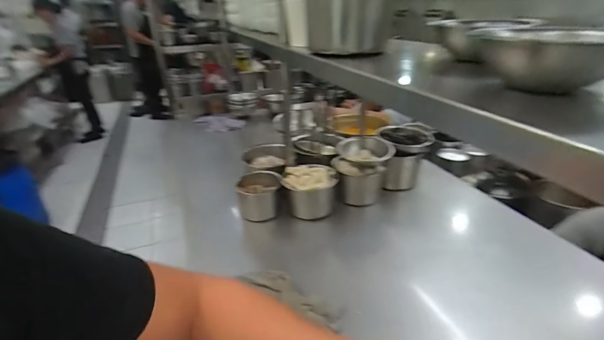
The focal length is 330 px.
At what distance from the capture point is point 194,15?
6.901ft

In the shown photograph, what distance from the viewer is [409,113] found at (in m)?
1.791

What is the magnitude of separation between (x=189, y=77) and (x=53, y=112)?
1095mm

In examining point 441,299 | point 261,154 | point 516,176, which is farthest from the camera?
point 516,176

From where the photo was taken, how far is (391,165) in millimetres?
990

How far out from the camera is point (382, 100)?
5.804 feet

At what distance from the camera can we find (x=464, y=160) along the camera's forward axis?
1.371 m

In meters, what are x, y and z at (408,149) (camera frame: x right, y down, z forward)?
(0.325, -0.061, 0.991)

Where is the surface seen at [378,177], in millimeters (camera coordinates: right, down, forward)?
(240, 24, 1022)

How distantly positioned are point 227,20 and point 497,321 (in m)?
1.351

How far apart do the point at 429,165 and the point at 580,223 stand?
1.722 ft

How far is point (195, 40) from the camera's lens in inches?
68.70

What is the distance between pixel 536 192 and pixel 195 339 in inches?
72.64

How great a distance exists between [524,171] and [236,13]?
60.41 inches

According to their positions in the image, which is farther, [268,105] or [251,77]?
[251,77]

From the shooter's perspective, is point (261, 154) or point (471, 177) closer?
point (261, 154)

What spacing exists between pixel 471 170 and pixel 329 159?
840 millimetres

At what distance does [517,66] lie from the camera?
0.338 meters

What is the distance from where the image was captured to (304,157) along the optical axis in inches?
39.86

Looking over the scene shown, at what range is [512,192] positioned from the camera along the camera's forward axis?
5.618 ft

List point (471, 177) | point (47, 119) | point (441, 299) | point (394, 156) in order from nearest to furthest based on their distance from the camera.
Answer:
point (441, 299) < point (394, 156) < point (471, 177) < point (47, 119)

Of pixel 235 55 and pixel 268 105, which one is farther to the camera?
pixel 235 55

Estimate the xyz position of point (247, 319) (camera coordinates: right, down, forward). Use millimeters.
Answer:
(-53, 144, 315)
